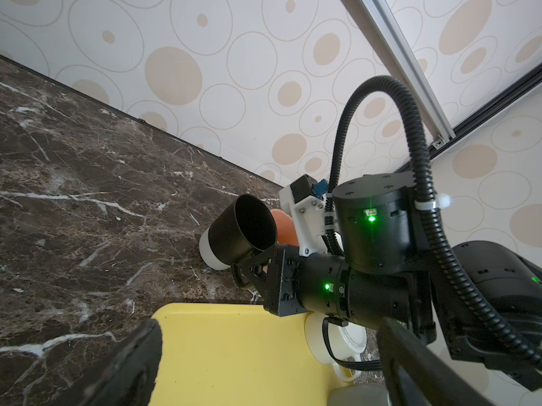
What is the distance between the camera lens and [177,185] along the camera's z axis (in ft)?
1.413

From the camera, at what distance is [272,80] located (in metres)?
0.507

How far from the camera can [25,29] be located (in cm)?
35.2

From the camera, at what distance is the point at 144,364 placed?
80 mm

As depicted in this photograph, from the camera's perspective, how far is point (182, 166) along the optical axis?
468mm

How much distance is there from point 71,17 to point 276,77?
1.166ft

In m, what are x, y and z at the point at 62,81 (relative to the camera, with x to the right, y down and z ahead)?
(-0.371, -0.203, 0.407)

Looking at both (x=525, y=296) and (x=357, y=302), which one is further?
(x=357, y=302)

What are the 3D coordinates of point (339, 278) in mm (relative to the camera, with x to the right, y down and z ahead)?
(63, 65, 211)

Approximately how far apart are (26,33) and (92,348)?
1.473 feet

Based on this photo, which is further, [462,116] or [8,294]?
[462,116]

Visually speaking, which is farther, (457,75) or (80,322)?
(457,75)

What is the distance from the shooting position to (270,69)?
1.603ft

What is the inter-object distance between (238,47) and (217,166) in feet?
0.772

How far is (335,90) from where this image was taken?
22.01 inches

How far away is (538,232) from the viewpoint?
0.578 metres

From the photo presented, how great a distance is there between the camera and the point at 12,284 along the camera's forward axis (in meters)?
0.220

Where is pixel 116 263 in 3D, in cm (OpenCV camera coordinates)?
(-19.6, 7.2, 29.0)

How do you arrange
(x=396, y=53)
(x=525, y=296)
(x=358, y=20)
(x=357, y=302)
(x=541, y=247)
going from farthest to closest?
(x=541, y=247), (x=396, y=53), (x=358, y=20), (x=357, y=302), (x=525, y=296)

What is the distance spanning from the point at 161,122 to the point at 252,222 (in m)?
0.317

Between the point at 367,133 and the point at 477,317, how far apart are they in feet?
2.053

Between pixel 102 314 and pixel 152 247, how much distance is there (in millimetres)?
97

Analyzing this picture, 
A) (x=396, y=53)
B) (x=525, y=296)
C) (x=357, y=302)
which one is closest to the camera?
(x=525, y=296)
